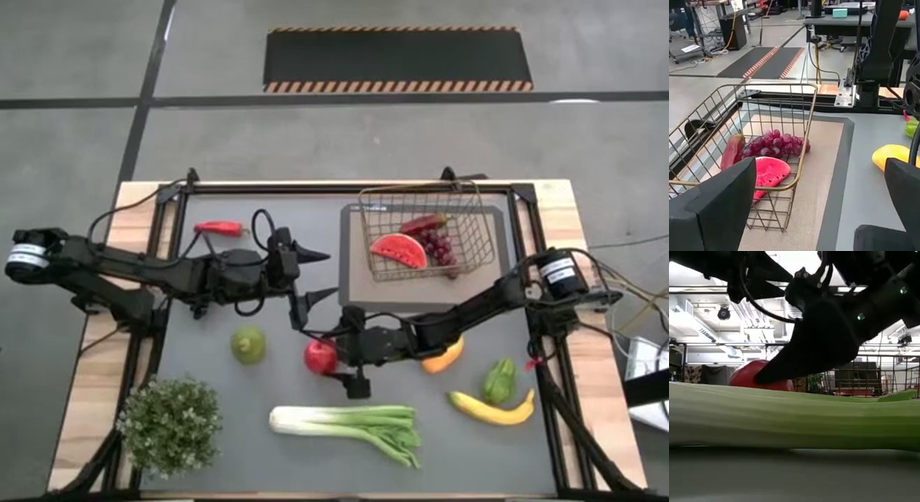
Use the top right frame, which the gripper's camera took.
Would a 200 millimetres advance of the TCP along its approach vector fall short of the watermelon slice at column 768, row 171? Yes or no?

Yes.

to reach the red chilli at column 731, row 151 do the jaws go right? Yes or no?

No.

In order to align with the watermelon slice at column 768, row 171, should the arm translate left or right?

Left.

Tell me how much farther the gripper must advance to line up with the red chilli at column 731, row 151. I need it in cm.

About 30.2 centimetres.

